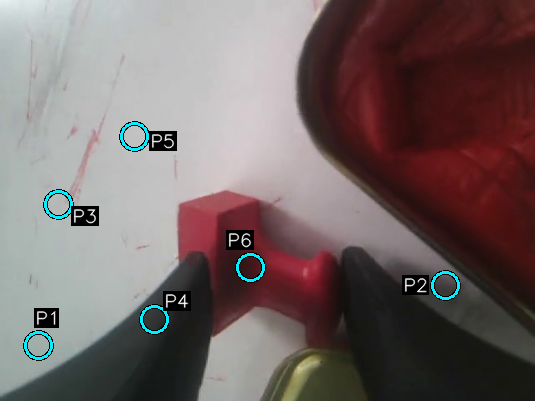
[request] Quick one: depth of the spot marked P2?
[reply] 12.0 centimetres
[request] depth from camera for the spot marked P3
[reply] 19.3 centimetres
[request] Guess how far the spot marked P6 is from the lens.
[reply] 11.9 centimetres
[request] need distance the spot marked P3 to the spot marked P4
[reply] 13.1 centimetres
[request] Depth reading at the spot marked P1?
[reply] 22.0 centimetres
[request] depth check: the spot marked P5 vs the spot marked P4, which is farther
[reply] The spot marked P5
